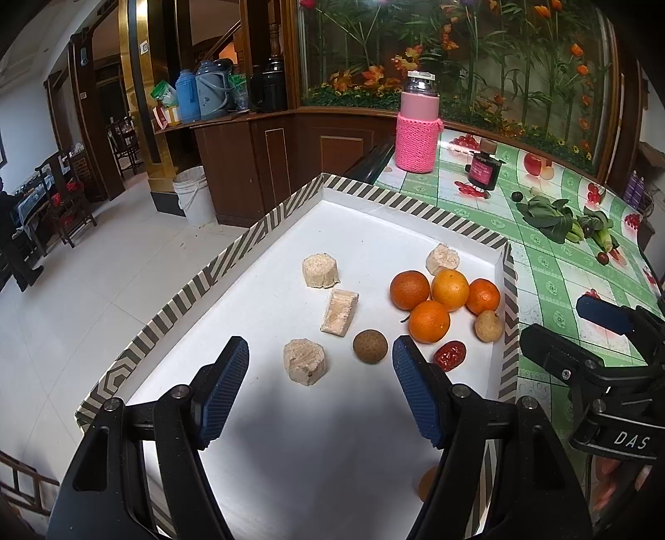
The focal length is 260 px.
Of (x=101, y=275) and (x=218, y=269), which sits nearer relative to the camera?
(x=218, y=269)

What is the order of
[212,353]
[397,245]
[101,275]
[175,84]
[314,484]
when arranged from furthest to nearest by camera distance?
[101,275] > [175,84] > [397,245] > [212,353] > [314,484]

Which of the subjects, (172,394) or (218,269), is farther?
(218,269)

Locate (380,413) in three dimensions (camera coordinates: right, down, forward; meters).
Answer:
(0.037, 0.087, 0.139)

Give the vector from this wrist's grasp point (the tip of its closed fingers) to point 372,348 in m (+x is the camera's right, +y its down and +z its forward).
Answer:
(0.033, 0.013, 0.024)

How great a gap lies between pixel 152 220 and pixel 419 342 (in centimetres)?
231.0

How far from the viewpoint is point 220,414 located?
74 mm

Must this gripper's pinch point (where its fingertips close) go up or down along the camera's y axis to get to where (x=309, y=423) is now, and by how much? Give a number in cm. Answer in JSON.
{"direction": "down", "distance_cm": 5.6}

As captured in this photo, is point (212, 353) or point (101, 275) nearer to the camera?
point (212, 353)

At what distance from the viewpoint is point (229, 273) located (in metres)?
0.195

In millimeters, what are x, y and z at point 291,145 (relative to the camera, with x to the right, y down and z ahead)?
(-159, -706, 1297)

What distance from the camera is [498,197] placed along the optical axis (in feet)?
1.182

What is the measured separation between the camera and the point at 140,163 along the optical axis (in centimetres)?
316.6

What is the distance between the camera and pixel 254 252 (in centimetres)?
21.7

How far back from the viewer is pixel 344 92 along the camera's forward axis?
1.055 metres

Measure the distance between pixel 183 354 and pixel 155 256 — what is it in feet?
5.460

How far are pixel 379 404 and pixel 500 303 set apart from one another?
0.463ft

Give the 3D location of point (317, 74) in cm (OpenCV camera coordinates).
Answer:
(-1.3, -104.3, 105.9)

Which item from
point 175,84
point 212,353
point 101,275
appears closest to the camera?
point 212,353

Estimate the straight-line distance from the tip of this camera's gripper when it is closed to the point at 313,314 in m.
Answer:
0.061

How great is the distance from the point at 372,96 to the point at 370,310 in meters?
1.235

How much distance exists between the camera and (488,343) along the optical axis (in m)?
0.168

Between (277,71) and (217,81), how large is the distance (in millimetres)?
328

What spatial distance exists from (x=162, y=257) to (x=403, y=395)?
1726 mm

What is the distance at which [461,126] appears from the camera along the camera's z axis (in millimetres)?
910

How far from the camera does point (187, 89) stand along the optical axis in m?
1.058

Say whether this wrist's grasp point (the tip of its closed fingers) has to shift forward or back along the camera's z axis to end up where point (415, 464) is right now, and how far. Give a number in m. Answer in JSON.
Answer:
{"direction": "back", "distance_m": 0.018}
